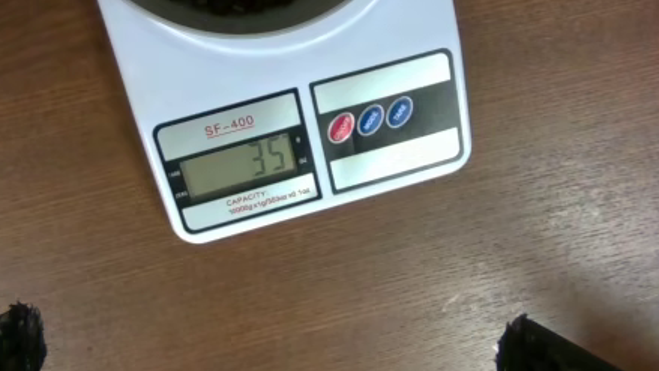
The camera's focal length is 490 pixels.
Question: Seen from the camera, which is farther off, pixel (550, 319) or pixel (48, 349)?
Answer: Pixel (550, 319)

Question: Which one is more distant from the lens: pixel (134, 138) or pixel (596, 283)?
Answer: Pixel (596, 283)

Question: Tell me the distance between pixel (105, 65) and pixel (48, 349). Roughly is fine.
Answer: Approx. 0.15 m

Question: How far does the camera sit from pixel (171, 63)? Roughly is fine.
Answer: Approx. 0.20 m

